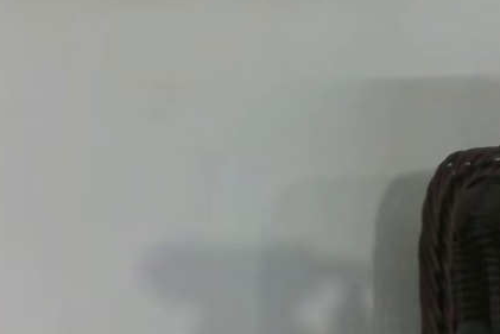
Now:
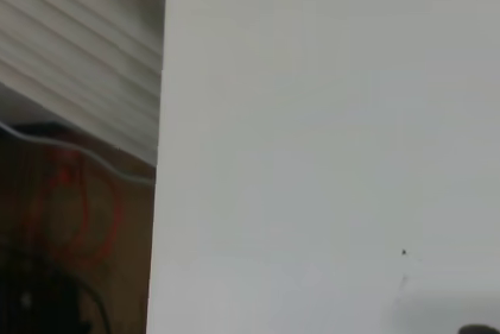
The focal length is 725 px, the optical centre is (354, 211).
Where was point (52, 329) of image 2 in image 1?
out of view
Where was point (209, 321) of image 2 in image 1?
out of view
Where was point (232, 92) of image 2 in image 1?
out of view
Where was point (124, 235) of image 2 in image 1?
out of view
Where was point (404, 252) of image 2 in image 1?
out of view
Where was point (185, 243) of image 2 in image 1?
out of view
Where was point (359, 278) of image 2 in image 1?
out of view
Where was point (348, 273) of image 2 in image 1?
out of view
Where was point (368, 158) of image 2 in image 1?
out of view
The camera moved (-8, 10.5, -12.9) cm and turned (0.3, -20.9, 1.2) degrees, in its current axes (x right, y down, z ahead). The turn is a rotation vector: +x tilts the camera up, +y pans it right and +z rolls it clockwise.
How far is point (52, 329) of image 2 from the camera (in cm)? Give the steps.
In image 1: out of view, so can't triangulate
Depth: about 178.8 cm
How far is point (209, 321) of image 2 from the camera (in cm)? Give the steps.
In image 1: out of view, so can't triangulate
Depth: about 47.9 cm
